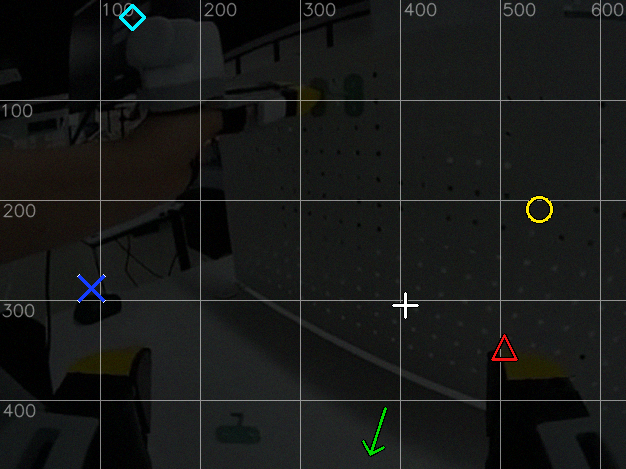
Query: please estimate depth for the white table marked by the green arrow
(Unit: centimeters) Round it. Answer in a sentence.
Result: The white table marked by the green arrow appears at a camera distance of 26 cm.
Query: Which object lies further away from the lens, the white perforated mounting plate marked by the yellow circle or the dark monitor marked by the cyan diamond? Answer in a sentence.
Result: Of the white perforated mounting plate marked by the yellow circle and the dark monitor marked by the cyan diamond, the one farther from the camera is the dark monitor.
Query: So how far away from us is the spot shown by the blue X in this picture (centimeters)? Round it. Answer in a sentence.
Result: The range from the camera to the spot shown by the blue X is 216 cm.
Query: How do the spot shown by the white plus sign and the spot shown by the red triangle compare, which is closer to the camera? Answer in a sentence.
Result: Of the spot shown by the red triangle and the spot shown by the white plus sign, the one nearer the lens is the spot shown by the red triangle.
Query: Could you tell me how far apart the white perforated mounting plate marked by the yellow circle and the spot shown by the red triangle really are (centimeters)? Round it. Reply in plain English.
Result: Straight-line distance, the white perforated mounting plate marked by the yellow circle to the spot shown by the red triangle: 14 cm.
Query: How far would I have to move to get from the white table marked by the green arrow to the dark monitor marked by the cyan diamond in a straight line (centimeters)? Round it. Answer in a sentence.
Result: The vector from the white table marked by the green arrow to the dark monitor marked by the cyan diamond has a length of 96 cm.
